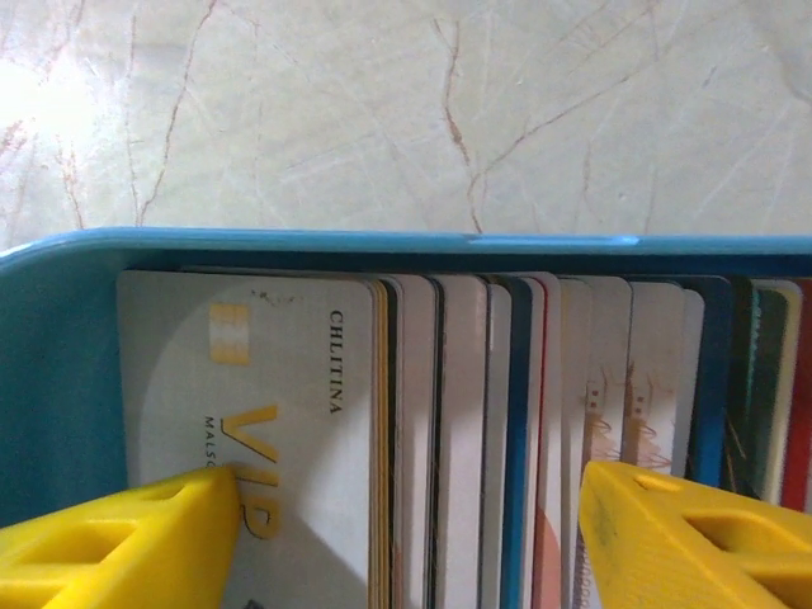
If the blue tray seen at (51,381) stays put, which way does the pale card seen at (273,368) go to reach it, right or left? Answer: Left.
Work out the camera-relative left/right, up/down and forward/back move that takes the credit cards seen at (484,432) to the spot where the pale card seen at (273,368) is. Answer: 3.8 cm to the left, then 1.2 cm up, then 0.2 cm back.
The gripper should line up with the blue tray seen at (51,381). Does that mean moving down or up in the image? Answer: Up.
